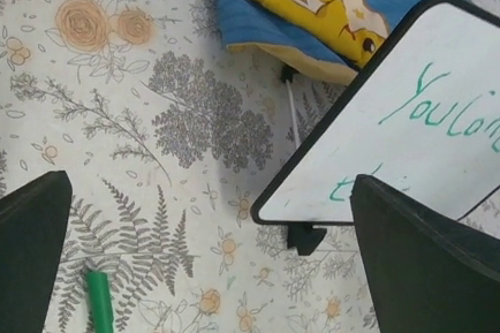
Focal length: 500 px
whats the distance gripper tips -> the whiteboard at (x=467, y=93)
Answer in meters.
Answer: 0.275 m
whats the distance gripper tips -> the green marker cap at (x=97, y=278)
Answer in meters.
Answer: 0.190 m
